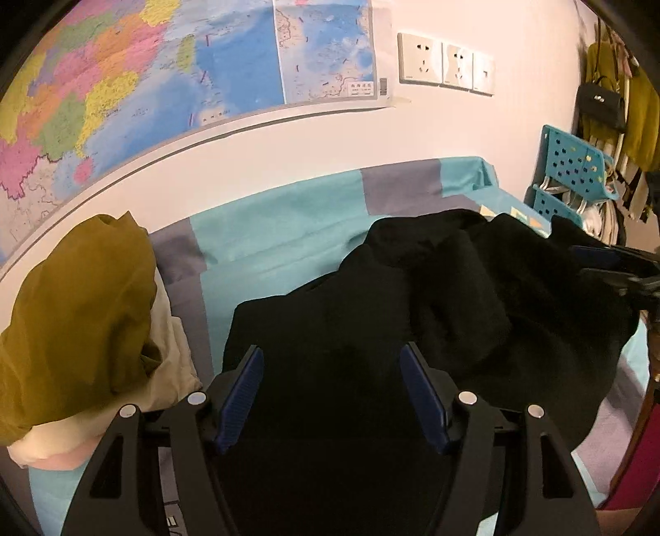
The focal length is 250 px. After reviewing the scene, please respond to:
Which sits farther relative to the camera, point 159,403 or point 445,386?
point 159,403

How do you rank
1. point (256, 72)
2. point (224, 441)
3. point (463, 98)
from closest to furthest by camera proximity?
point (224, 441) → point (256, 72) → point (463, 98)

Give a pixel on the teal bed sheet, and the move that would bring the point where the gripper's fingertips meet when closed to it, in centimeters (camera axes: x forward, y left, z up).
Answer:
[281, 219], offset (20.5, 6.3, 11.6)

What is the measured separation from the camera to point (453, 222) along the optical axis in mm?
264

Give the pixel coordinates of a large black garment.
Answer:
[433,297]

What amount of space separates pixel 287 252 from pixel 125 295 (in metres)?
0.18

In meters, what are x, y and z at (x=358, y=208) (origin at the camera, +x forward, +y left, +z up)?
(0.371, -0.047, 0.105)

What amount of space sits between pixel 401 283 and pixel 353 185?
8.14 inches

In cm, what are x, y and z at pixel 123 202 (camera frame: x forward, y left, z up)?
(23.6, 26.1, 9.8)

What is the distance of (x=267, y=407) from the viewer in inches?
5.79

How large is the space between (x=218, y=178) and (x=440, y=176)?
368mm

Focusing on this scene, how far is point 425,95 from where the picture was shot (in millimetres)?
311

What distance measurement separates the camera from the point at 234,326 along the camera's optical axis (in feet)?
0.66

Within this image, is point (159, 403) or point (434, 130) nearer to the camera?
point (159, 403)

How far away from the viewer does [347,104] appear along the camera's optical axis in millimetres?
287

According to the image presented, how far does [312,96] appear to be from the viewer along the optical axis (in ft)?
0.86

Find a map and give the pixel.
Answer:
(144, 83)

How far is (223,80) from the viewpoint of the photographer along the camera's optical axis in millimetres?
207

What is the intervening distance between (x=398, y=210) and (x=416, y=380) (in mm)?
332

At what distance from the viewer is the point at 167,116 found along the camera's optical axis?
0.20 metres
